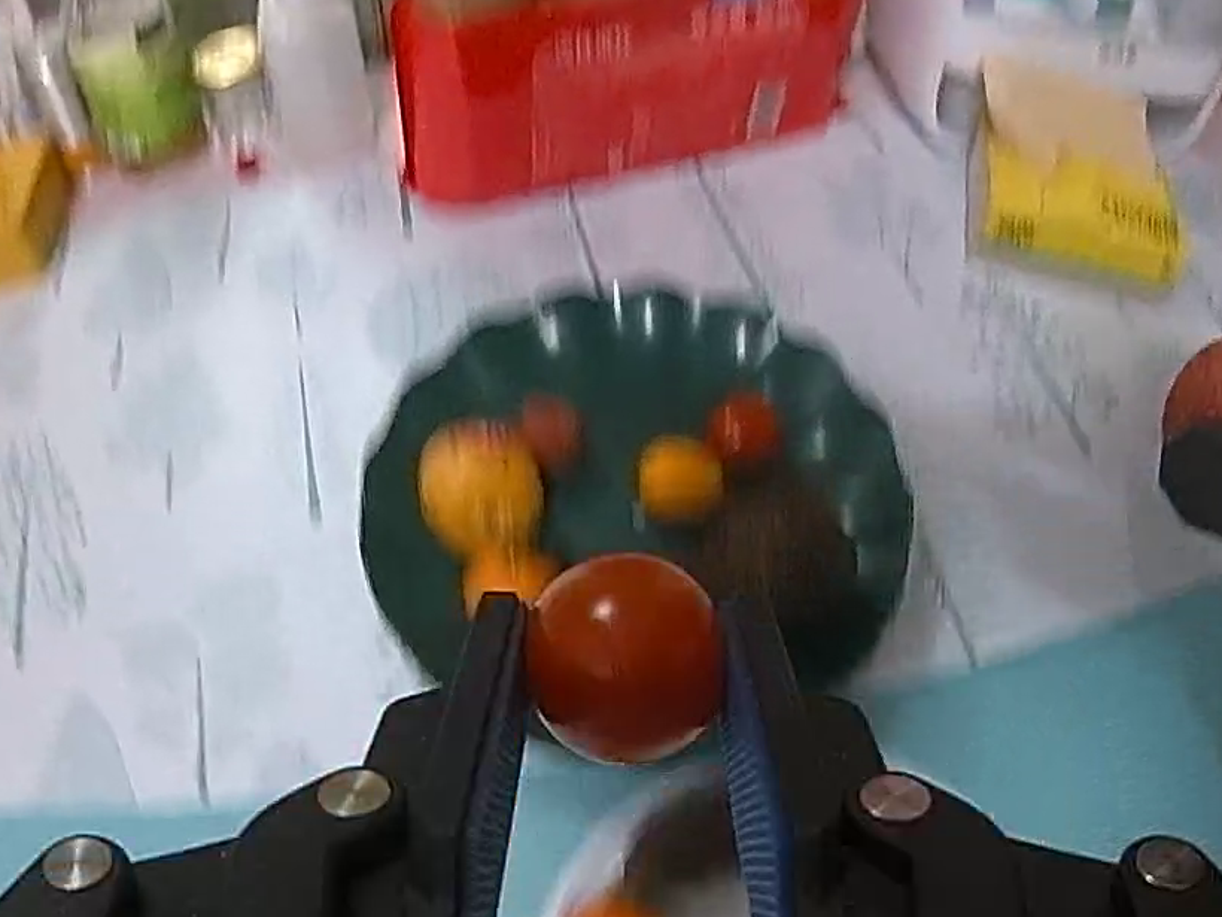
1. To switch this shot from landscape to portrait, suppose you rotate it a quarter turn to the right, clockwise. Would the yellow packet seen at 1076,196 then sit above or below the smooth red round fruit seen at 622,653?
below
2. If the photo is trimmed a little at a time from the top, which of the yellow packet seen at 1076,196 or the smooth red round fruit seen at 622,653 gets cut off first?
the yellow packet
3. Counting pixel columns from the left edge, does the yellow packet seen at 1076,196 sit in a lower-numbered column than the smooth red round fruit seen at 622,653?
no
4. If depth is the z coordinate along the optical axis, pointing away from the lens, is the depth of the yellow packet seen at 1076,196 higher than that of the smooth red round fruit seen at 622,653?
yes
